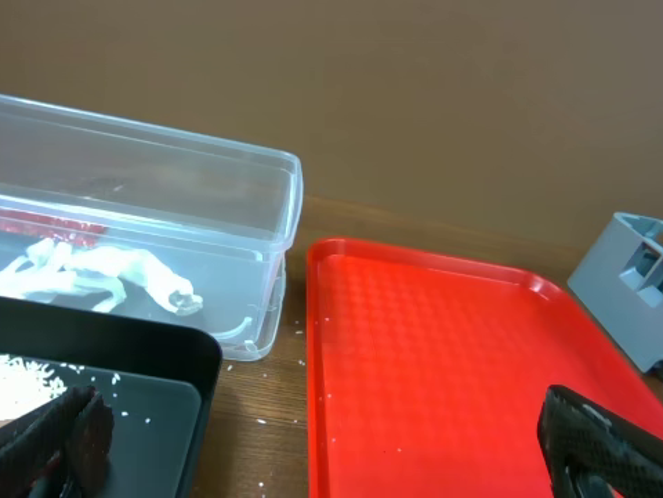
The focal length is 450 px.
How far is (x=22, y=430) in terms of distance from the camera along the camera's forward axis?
71mm

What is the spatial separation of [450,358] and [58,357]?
0.295 m

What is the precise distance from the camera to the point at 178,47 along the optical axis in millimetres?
524

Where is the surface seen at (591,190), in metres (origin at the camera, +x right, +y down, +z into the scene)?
(0.359, -0.081, 0.619)

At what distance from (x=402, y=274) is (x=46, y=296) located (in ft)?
1.070

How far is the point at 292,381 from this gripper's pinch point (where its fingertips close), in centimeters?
23.7

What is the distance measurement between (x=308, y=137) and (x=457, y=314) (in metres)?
0.293

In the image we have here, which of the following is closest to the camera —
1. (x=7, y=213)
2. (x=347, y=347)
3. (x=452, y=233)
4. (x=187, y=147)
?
(x=7, y=213)

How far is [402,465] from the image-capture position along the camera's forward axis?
0.281 metres

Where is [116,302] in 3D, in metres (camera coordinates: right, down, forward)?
(-0.159, 0.039, 0.329)

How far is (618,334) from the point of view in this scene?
18.51 inches

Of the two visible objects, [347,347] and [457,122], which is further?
[457,122]

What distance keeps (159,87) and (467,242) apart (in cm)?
43.6

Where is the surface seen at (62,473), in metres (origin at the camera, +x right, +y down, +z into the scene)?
(-0.049, 0.041, 0.081)

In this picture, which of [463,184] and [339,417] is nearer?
[339,417]

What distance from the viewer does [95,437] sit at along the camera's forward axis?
90 millimetres

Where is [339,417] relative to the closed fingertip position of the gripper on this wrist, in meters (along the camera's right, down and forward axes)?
(0.007, 0.079, 0.206)

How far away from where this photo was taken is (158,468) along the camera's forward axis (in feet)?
0.801

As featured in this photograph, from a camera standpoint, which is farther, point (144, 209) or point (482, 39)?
point (482, 39)

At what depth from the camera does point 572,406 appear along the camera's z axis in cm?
8.4

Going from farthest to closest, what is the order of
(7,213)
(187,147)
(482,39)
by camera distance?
(482,39) > (187,147) > (7,213)

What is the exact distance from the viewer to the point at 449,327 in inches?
16.50

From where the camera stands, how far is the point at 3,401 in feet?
0.833

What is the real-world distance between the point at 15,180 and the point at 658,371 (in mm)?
641

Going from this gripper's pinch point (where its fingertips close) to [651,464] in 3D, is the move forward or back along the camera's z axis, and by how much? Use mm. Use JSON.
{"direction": "back", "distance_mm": 31}

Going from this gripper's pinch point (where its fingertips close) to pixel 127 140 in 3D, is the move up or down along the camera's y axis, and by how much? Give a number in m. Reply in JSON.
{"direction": "up", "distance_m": 0.136}

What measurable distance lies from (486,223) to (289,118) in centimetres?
31.2
